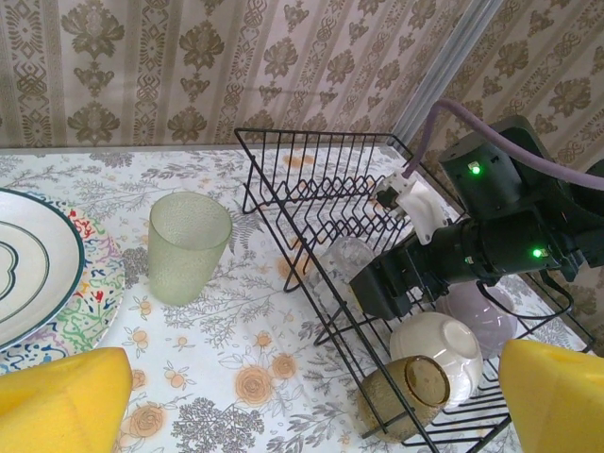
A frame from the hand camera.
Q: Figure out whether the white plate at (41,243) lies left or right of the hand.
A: Left
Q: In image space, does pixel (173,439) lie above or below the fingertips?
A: Below
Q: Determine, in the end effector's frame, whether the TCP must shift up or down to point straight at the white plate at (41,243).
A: Down
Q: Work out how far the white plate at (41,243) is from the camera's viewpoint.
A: Roughly 0.383 metres
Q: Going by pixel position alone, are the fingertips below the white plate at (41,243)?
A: Yes
